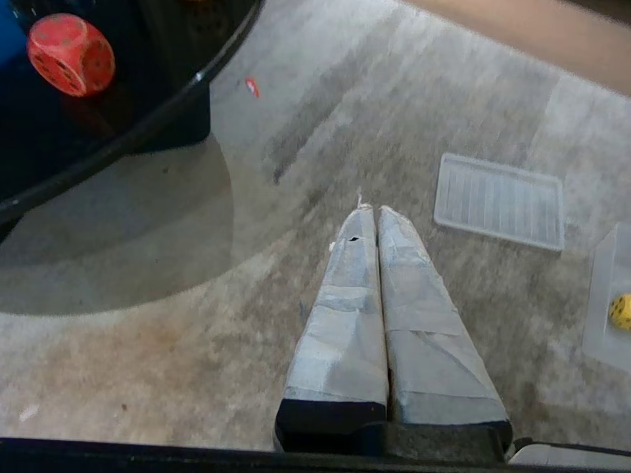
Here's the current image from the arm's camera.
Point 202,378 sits 0.709 meters from the camera.
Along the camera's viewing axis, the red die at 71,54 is 0.366 meters out.
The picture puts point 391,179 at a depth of 0.920 meters.
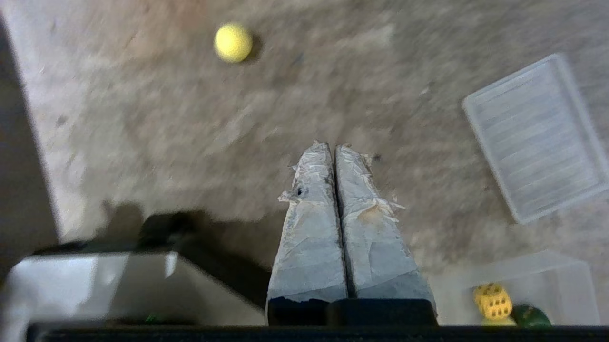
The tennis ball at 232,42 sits 0.553 meters from the camera.
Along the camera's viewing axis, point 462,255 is 0.615 meters out.
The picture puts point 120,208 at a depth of 0.681 meters.
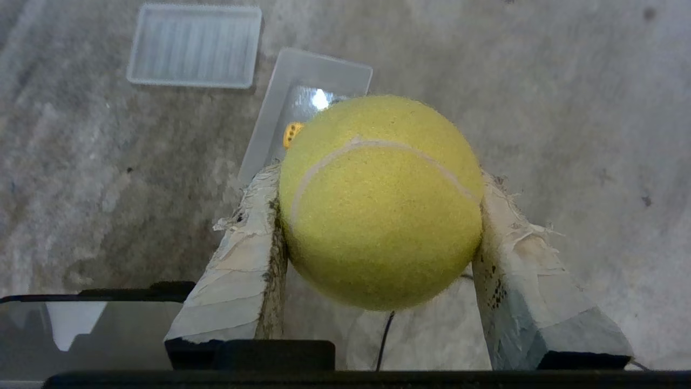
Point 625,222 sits 0.633 meters from the camera.
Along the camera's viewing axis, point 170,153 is 0.708 meters out.
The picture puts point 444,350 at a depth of 0.603 meters.
